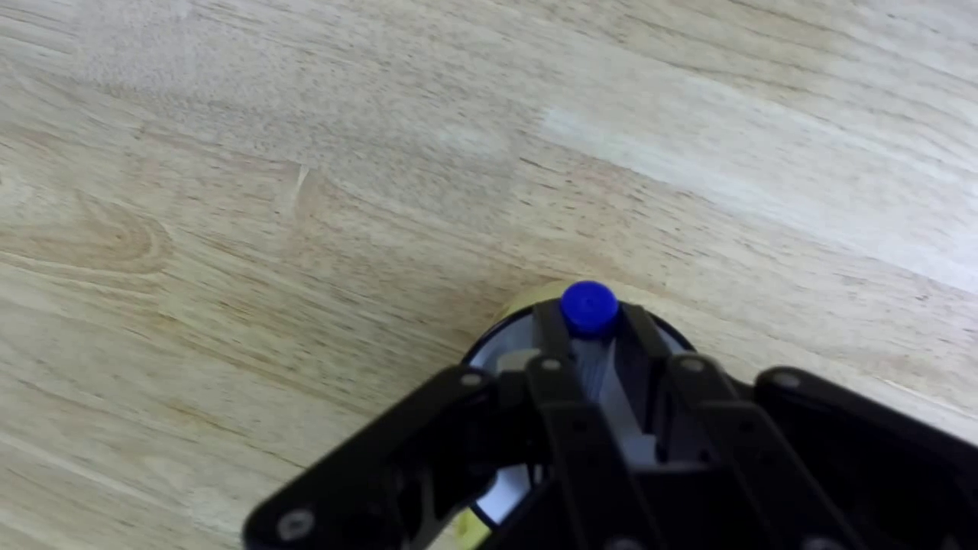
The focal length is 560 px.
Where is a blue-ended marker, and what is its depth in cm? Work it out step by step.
Position in the image: (589, 302)
Edges: (580, 281), (601, 335)
Apparent size = √((601 - 580)² + (335 - 281)²) = 58 px
Actual size ≈ 1.8 cm
Depth = focal length · actual size / apparent size = 560 · 1.8 / 58 = 17.4 cm
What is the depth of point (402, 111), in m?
0.270
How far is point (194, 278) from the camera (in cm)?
28.8
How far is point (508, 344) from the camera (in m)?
0.189
